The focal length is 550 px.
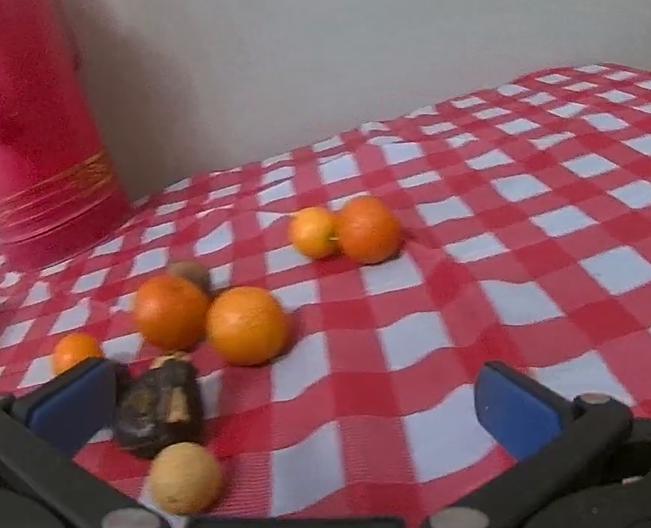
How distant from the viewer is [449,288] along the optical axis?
0.865ft

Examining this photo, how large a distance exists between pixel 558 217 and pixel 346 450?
19.2 cm

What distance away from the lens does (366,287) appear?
0.974 ft

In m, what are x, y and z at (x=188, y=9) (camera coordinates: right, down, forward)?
(-0.145, -0.272, 0.539)

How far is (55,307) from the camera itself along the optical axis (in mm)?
391

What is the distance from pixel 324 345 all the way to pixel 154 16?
456mm

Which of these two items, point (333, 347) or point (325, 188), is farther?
point (325, 188)

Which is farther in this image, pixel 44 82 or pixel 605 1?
pixel 605 1

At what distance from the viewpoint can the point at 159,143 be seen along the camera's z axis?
595 millimetres

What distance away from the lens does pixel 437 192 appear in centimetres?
37.9

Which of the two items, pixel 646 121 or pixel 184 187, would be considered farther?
pixel 184 187

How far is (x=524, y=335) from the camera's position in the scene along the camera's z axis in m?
0.218

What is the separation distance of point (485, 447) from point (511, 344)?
5.2 cm

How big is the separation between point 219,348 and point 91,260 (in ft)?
0.857

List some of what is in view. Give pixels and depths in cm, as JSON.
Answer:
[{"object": "checked bench", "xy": [648, 248], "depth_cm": 24.4}, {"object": "pale round fruit", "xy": [185, 477], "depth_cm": 17.8}, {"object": "dark fruit", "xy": [159, 414], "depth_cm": 20.8}]

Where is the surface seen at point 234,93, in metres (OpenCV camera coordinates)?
(-0.098, -0.186, 0.582)

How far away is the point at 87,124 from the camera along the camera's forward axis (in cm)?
49.3

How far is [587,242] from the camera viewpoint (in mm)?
269
